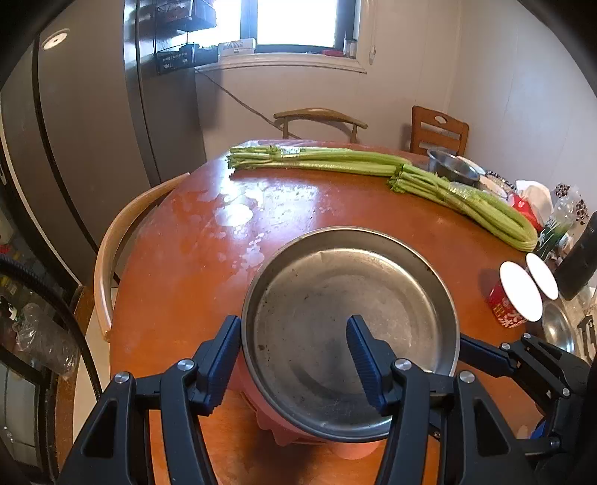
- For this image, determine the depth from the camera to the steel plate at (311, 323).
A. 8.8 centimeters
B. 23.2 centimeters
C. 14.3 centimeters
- C
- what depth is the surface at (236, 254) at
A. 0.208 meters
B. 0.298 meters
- B
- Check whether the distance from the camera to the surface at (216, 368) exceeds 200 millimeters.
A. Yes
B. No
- B
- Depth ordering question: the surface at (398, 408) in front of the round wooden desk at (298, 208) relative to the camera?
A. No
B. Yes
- B
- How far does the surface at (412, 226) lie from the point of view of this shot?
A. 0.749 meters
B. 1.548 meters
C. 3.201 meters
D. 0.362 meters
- D
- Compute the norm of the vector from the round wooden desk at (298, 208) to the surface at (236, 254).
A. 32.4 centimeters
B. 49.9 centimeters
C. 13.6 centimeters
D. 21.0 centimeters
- C
